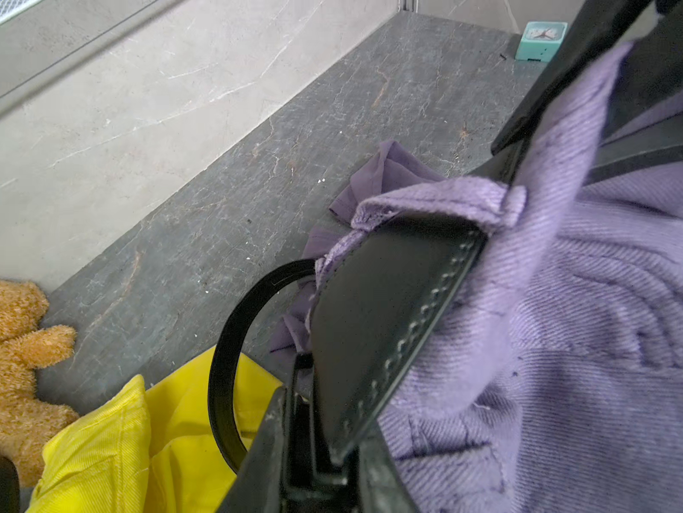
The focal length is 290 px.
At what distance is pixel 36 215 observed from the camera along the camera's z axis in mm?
391

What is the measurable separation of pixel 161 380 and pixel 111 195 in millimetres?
307

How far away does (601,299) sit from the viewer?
0.125m

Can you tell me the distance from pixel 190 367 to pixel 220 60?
0.466 metres

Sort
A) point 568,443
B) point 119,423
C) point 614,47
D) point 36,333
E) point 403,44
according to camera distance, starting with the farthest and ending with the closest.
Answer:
point 403,44 → point 36,333 → point 119,423 → point 568,443 → point 614,47

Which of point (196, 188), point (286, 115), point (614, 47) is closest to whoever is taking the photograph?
point (614, 47)

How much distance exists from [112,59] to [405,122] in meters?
0.454

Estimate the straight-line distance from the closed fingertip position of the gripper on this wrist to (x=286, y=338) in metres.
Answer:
0.268

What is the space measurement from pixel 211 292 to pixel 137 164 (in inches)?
10.06

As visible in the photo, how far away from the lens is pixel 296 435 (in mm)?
77

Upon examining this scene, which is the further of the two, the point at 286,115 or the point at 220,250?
the point at 286,115

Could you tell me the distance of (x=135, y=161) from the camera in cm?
44.8

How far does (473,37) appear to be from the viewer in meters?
0.588

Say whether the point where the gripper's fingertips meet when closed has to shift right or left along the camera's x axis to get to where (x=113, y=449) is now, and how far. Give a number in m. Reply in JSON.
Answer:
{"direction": "left", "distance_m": 0.196}

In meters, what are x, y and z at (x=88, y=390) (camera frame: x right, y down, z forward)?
(-0.338, 0.166, 0.361)

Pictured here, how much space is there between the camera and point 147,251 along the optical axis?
1.488ft

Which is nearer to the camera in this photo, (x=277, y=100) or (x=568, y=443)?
(x=568, y=443)

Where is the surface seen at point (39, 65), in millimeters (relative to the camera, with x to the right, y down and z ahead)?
(-380, -225, 320)

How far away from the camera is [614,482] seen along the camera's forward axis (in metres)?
0.109

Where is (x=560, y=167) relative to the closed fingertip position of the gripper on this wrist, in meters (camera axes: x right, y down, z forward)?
(0.059, -0.066, -0.026)

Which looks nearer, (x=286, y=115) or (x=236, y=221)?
(x=236, y=221)

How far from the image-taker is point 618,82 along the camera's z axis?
0.247 feet

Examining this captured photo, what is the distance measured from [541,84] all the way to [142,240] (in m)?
0.553

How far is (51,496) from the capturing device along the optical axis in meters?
0.212

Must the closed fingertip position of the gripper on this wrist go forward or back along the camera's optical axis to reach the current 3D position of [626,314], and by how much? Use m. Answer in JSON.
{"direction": "forward", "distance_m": 0.025}

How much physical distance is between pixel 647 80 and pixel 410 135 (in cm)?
44.0

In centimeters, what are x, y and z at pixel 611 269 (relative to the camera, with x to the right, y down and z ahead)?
(10.6, 0.4, 12.2)
